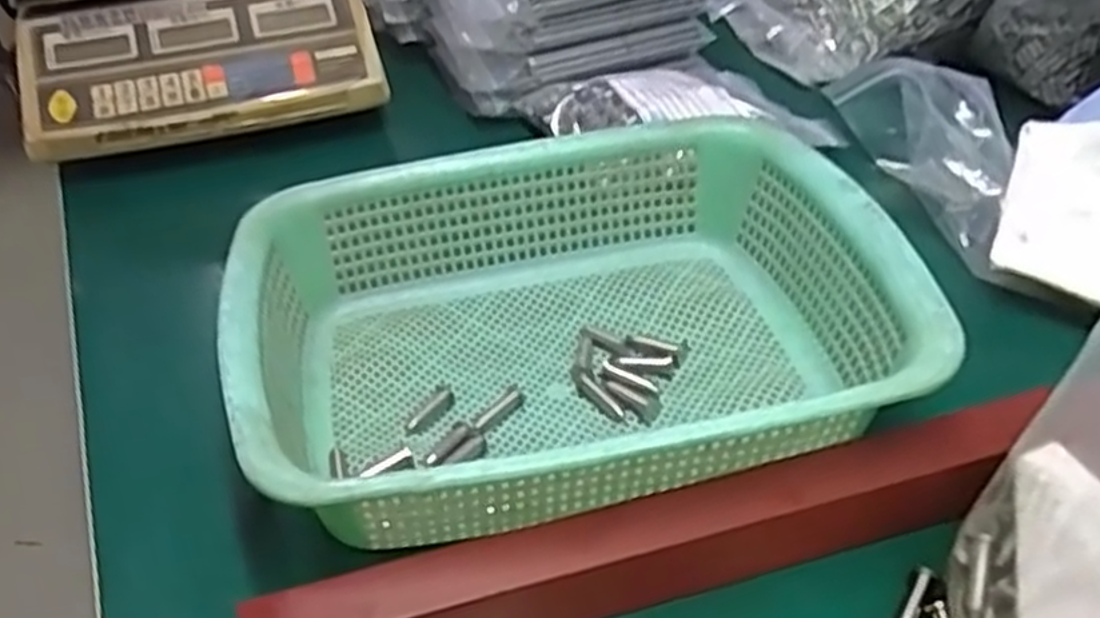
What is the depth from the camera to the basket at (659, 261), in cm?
44.4
